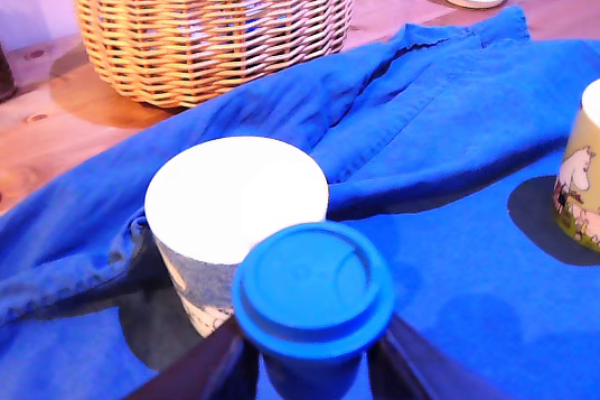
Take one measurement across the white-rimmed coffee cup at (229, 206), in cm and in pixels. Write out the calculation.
Actual size: about 8.6 cm
Opposite edges: (168, 270), (289, 144)
Apparent size = sqrt((289 - 168)^2 + (270 - 144)^2) = 175 px
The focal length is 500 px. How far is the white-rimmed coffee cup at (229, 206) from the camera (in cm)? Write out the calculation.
Distance from the camera = focal length * actual size / apparent size = 500 * 8.6 / 175 = 24.6 cm
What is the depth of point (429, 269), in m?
0.29
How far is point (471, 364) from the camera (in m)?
0.25
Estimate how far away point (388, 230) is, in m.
0.32
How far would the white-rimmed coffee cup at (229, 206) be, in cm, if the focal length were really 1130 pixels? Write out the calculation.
Distance from the camera = focal length * actual size / apparent size = 1130 * 8.6 / 175 = 55.5 cm
